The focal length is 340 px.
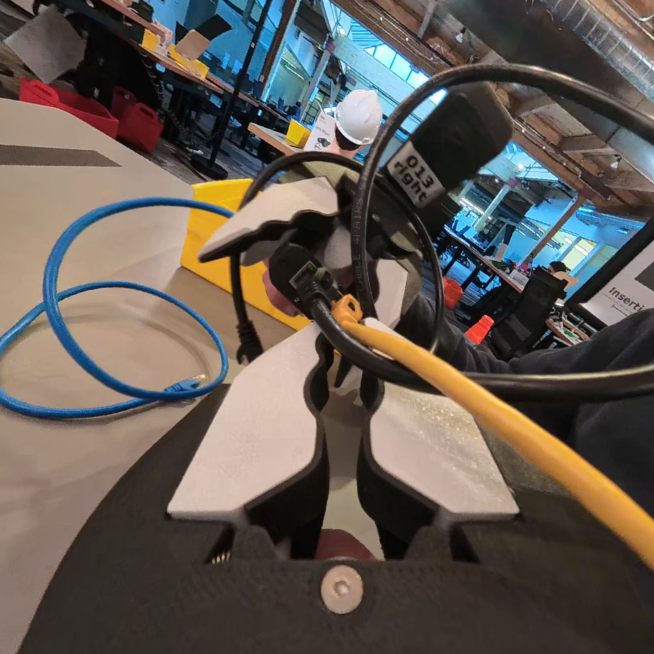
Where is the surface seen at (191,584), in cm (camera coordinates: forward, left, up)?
(4.8, 1.9, -3.7)

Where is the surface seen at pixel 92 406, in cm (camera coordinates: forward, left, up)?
(24.7, 16.4, -5.7)

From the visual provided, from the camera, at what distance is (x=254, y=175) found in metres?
4.81

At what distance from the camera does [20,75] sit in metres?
3.06

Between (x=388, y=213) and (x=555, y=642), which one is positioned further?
(x=388, y=213)

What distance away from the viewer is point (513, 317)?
2.62 m

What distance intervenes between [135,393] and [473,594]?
0.856 feet

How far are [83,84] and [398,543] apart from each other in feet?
11.94

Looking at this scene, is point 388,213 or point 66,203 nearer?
point 388,213

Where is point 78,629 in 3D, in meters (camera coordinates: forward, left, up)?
(0.047, 0.035, -0.043)

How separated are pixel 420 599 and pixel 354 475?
286 mm

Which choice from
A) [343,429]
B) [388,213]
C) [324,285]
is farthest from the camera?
[343,429]

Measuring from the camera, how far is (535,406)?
37.3cm

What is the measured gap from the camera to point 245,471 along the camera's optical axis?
69 mm

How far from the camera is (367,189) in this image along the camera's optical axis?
142 mm

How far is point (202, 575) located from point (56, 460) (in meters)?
0.22

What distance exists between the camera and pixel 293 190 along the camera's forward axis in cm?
20.1

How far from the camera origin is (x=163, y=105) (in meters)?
3.18

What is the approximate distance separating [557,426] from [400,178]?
320 millimetres

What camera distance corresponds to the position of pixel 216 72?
523.5 centimetres

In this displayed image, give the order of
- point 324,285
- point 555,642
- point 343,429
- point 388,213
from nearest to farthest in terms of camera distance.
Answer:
point 555,642 < point 324,285 < point 388,213 < point 343,429

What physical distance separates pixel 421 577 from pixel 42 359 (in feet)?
1.00

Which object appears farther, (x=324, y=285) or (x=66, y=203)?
(x=66, y=203)
